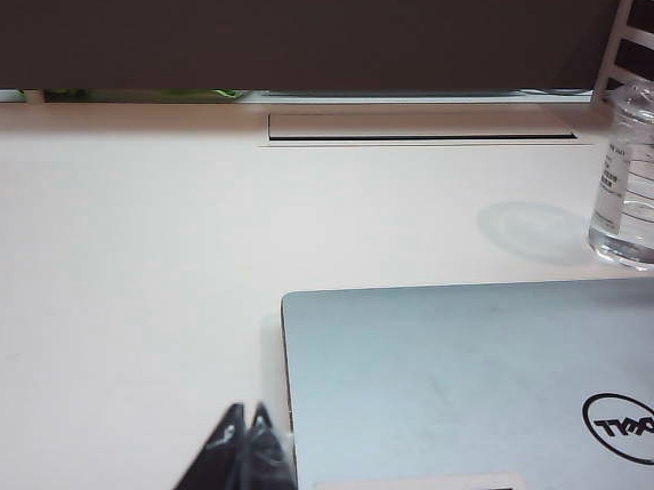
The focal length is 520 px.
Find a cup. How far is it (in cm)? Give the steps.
Position in the image: (626, 176)
Edges: (620, 86), (620, 263)
Size in the image = 263 - 86 = 177 px
Physical size: about 13.3 cm
Distance = focal length * physical size / size in the image = 520 * 13.3 / 177 = 39.1 cm
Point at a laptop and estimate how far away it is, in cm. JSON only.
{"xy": [471, 380], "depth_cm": 27.0}
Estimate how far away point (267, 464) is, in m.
0.08
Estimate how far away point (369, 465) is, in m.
0.23
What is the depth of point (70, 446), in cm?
25.7
